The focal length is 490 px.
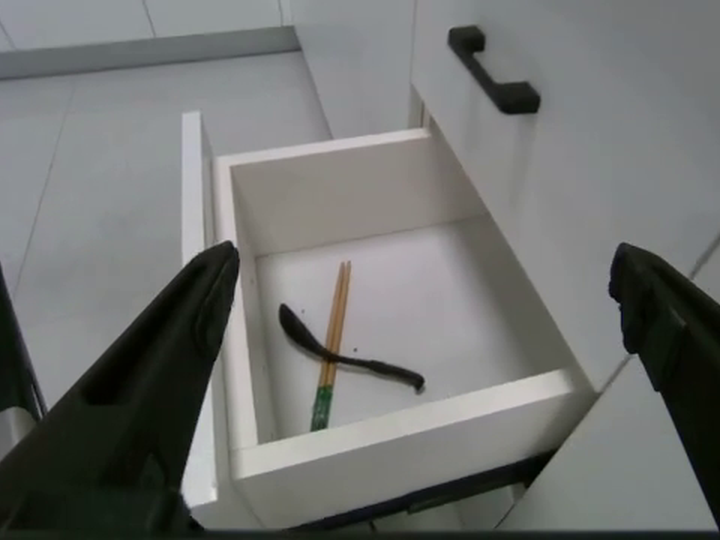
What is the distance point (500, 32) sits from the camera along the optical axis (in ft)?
1.060

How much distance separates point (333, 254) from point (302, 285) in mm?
55

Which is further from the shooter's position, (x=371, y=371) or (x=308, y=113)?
(x=308, y=113)

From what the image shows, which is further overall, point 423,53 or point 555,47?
point 423,53

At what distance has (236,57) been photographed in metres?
1.569

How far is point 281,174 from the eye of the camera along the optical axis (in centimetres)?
52.6

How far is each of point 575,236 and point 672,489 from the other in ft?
0.461

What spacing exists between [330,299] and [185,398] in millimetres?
456

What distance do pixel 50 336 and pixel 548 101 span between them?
3.257 ft

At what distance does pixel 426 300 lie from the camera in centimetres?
53.8

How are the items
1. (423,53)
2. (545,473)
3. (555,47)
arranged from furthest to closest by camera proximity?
(423,53) → (545,473) → (555,47)

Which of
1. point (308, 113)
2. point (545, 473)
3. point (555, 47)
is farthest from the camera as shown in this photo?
point (308, 113)

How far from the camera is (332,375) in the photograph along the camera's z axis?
48.7cm

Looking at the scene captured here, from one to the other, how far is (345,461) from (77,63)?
65.62 inches

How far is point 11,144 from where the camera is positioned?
1375mm

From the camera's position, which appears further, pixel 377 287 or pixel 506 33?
pixel 377 287

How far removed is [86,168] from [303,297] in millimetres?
988

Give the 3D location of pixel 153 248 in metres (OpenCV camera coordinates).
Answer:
(-0.433, -0.045, 1.074)

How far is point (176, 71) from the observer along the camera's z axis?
1.537 metres

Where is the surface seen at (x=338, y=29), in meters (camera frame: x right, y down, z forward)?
(-0.039, -0.454, 0.933)

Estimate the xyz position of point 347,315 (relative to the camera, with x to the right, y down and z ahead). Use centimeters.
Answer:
(-1.3, 5.0, 53.5)

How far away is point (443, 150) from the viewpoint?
543mm

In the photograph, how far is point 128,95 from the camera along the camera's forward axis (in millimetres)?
1473
